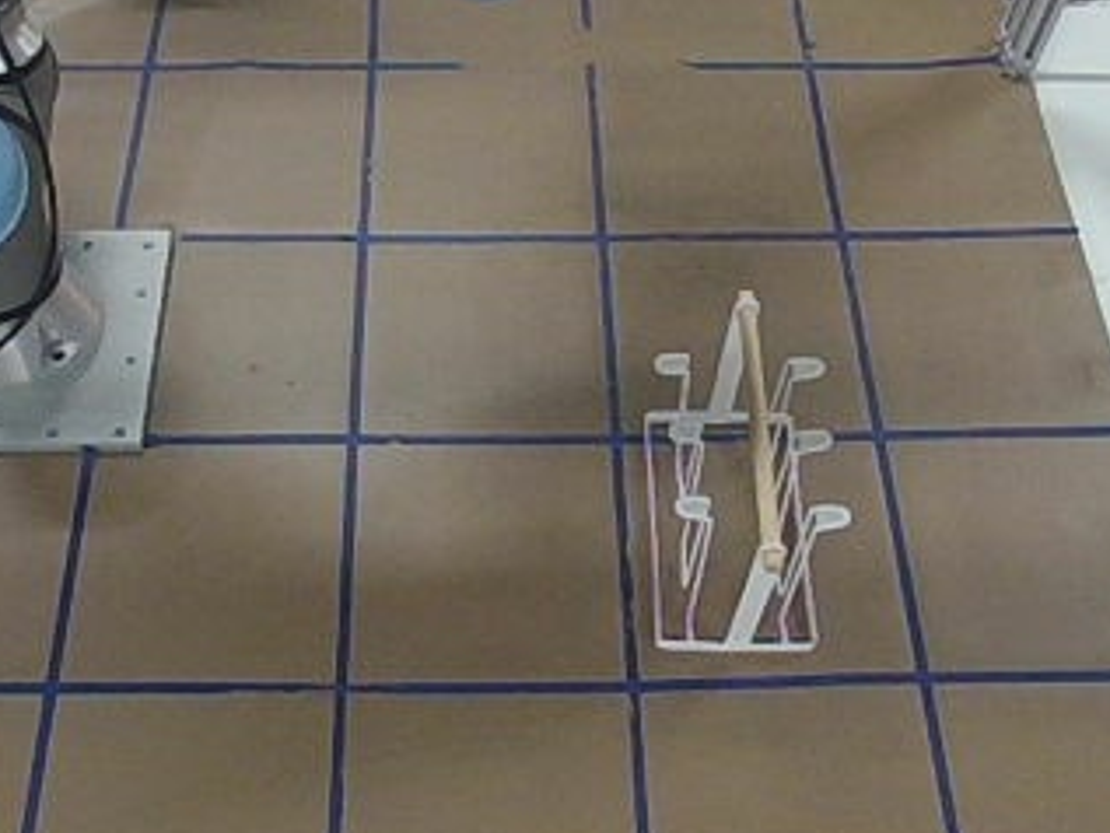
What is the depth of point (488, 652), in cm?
107.8
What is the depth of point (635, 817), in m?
1.008
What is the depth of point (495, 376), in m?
1.218
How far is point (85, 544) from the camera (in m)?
1.132
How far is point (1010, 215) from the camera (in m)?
1.308
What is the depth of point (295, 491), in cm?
115.2
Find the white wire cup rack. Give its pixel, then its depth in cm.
(733, 526), 113.2 cm
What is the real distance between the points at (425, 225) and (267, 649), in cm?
48.0
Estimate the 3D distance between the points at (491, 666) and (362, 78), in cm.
70.1
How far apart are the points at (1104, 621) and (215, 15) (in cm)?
111.8
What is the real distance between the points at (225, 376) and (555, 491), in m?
0.334
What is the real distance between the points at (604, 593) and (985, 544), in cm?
33.7
